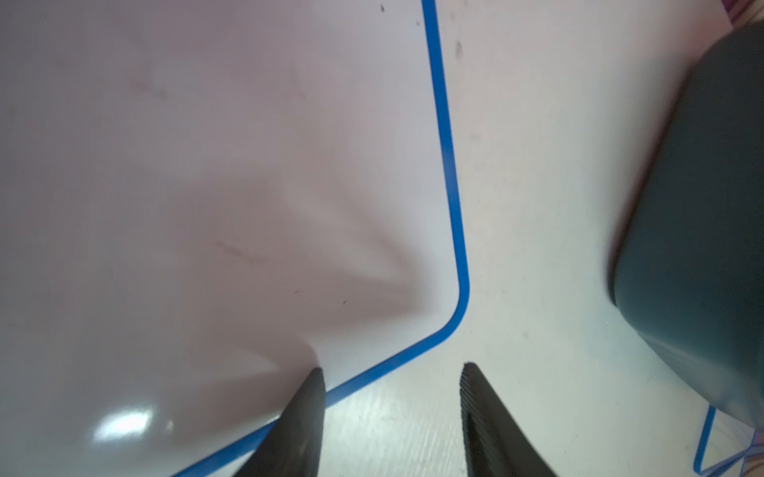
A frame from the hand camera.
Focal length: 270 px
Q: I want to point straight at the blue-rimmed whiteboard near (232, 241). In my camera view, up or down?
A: Up
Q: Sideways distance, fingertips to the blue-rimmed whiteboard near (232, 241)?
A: 46 mm to the left
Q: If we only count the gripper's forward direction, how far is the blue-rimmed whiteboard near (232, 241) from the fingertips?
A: ~10 mm
